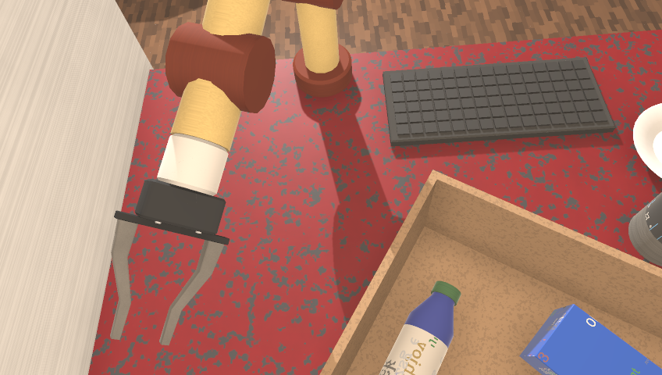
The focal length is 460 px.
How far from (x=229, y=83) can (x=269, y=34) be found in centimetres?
148.5

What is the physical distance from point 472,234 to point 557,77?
0.30 metres

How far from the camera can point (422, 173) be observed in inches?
24.50

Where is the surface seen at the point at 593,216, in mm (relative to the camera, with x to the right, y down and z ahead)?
(326, 36, 576)

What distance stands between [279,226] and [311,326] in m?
0.13

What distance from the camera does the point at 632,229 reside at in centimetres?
55.4

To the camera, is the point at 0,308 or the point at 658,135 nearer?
the point at 0,308

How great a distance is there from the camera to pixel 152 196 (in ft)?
1.21

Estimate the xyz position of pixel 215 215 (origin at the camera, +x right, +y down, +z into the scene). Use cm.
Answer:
(-9.8, 2.4, 39.4)

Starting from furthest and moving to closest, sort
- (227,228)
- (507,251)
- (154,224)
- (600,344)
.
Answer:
(227,228), (507,251), (600,344), (154,224)

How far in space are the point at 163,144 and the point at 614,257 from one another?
1.888ft

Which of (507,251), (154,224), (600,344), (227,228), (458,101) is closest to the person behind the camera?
(154,224)

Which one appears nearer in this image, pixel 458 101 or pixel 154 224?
pixel 154 224

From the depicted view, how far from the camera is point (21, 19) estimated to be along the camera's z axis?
0.45m

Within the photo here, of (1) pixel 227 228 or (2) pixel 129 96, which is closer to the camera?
(1) pixel 227 228

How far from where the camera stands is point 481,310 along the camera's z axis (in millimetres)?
526

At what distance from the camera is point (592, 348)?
0.42 m

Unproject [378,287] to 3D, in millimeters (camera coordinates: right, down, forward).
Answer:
(44, 92, 428)

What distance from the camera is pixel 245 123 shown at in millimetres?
683

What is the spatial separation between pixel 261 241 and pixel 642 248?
45.4 cm

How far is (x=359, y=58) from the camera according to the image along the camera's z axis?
2.400 ft

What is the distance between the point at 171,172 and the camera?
37.7 centimetres

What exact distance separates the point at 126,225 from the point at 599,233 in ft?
1.74
